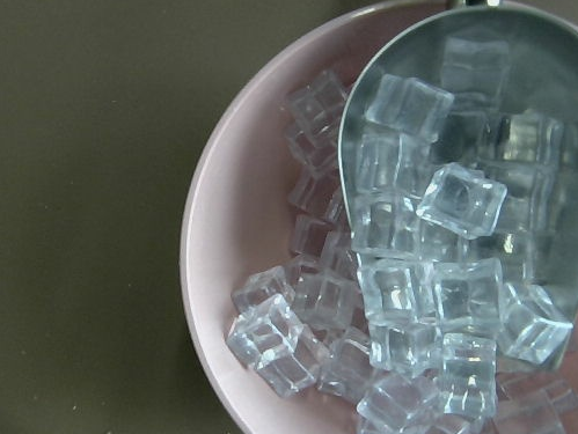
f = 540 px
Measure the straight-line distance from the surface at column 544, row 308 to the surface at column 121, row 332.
21.4 cm
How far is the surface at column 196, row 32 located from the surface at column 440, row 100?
16.1 cm
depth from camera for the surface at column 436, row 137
21.4 cm
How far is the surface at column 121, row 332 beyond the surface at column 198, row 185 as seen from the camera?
9.6 cm
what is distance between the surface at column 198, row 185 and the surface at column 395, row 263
8.1 cm
